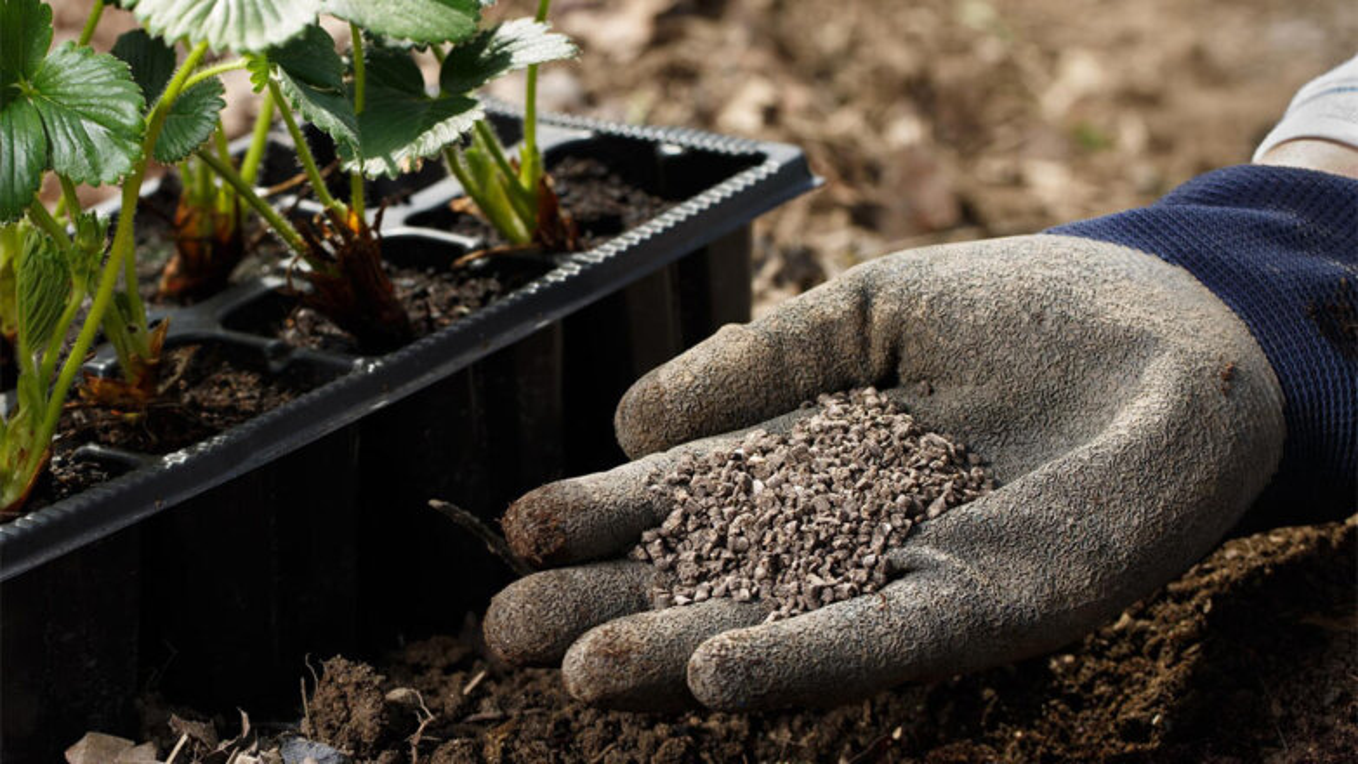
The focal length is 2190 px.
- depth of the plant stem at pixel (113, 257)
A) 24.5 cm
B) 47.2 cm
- B) 47.2 cm
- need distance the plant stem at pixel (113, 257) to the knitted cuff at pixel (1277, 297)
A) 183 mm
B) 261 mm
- B) 261 mm
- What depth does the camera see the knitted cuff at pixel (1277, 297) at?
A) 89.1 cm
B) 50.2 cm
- B) 50.2 cm
